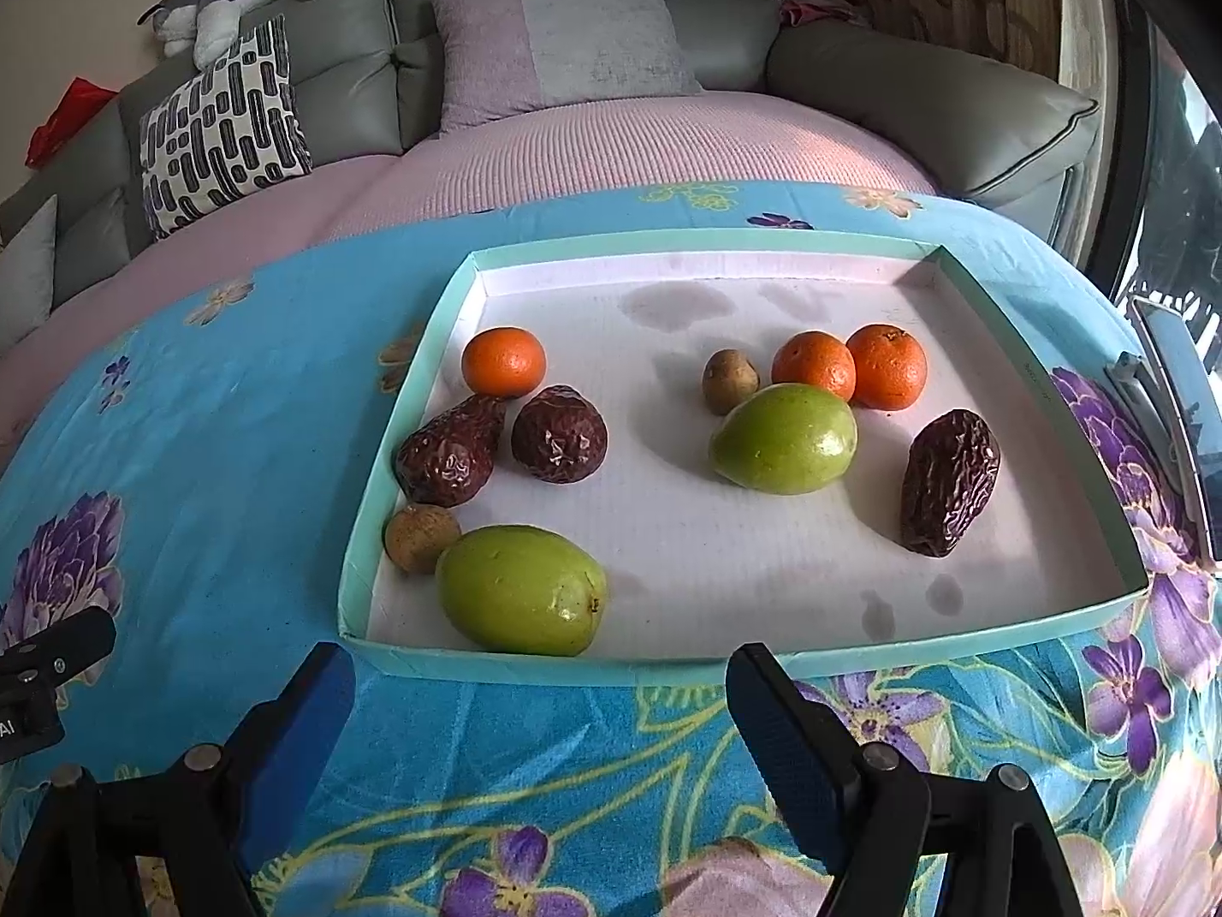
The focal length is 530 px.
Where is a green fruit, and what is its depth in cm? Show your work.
Location: (518, 589)
Edge pixels: (438, 583), (607, 595)
Span in the image = √((607 - 438)² + (595 - 583)²) = 169 px
Physical span ≈ 4.8 cm
Depth = focal length · physical span / span in the image = 530 · 4.8 / 169 = 15.1 cm
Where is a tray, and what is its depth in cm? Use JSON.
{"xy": [712, 566], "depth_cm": 16.9}
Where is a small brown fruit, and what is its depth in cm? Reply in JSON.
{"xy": [732, 380], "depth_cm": 19.3}
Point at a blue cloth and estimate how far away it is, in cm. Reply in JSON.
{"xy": [498, 855], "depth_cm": 12.4}
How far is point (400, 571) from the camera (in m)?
0.186
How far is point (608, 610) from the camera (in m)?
0.168
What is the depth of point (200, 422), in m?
0.296
